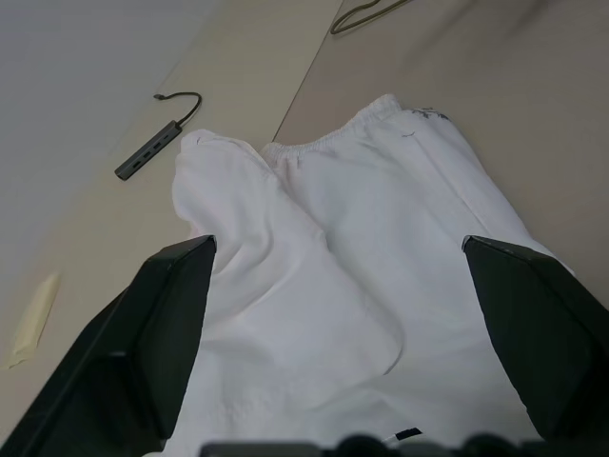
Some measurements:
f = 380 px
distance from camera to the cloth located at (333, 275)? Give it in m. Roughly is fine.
It's about 0.23 metres away.
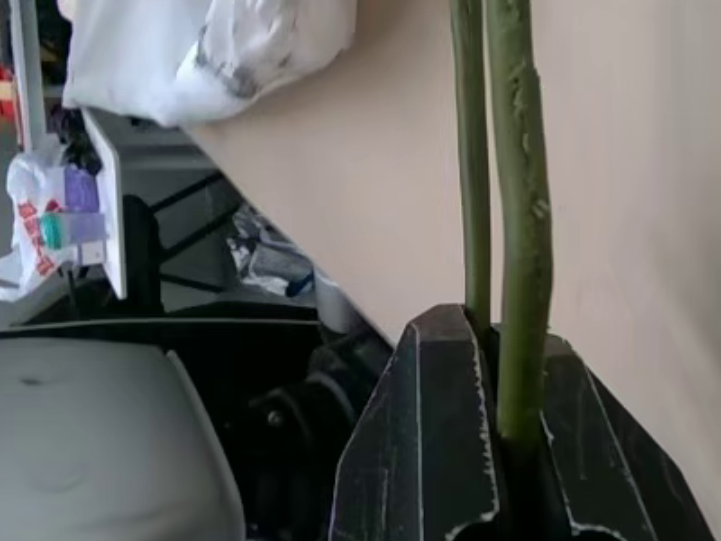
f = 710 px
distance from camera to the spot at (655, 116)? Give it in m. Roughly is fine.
It's about 0.13 metres away.
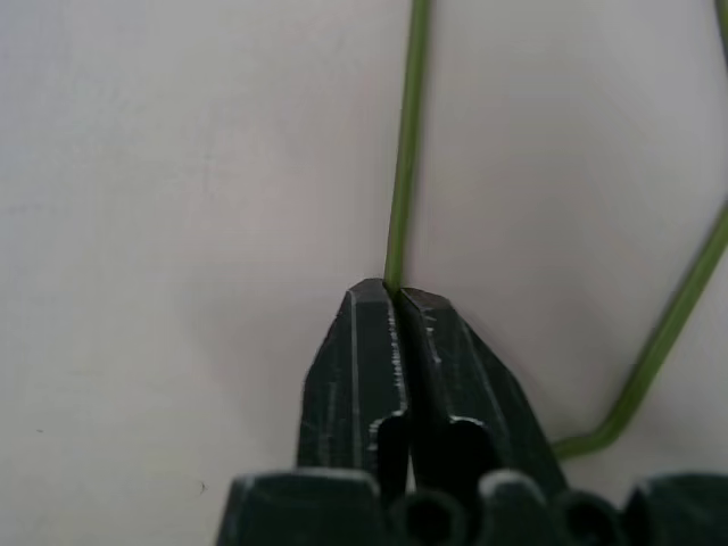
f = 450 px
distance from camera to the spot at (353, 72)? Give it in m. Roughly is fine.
It's about 0.10 metres away.
